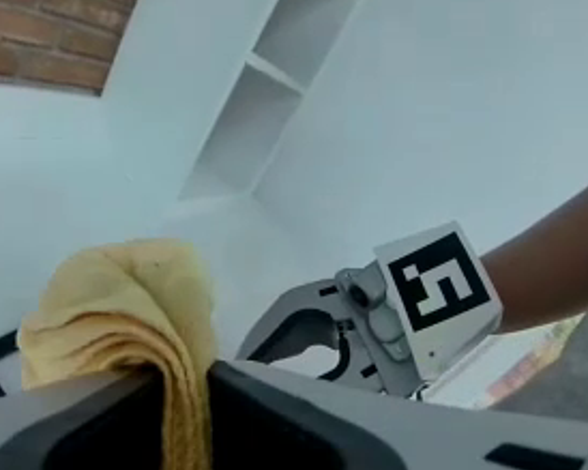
Question: For the log: distance between the spot at pixel <260, 196> and the yellow cloth at <123, 325>?
Answer: ~663 mm

Question: How far does the camera sit from the yellow cloth at <123, 325>?
Answer: Roughly 91 mm.

Question: Is it the spot at pixel <222, 380> or the spot at pixel <473, 166> that's farther from the camera?
Answer: The spot at pixel <473, 166> is more distant.

Question: If you measured straight from the spot at pixel <1, 359> to the spot at pixel <473, 166> with a ruler, what would you get?
Answer: Estimated: 891 mm.

Question: Which has the lower depth value, the spot at pixel <1, 359> or the spot at pixel <110, 380>?
Answer: The closer one is the spot at pixel <110, 380>.

Question: Check whether the distance from the camera to the spot at pixel <48, 136> exceeds 300 mm.
Answer: yes

Question: Work out how far the spot at pixel <110, 380> is from the spot at pixel <374, 159>.
Answer: That's roughly 734 mm.

